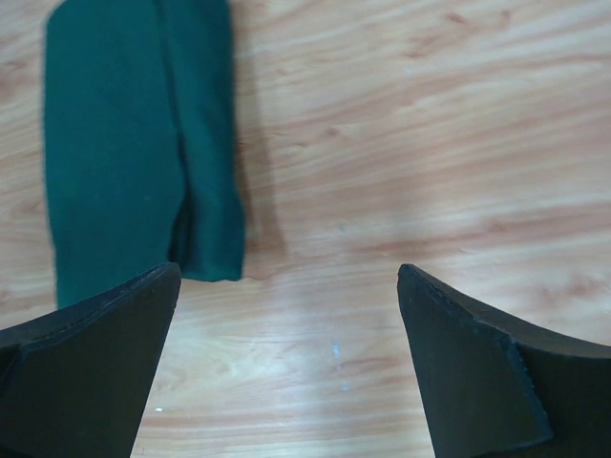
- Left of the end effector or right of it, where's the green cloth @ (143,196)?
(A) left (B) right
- A
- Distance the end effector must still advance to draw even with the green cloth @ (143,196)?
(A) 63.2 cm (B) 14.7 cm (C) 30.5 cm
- B
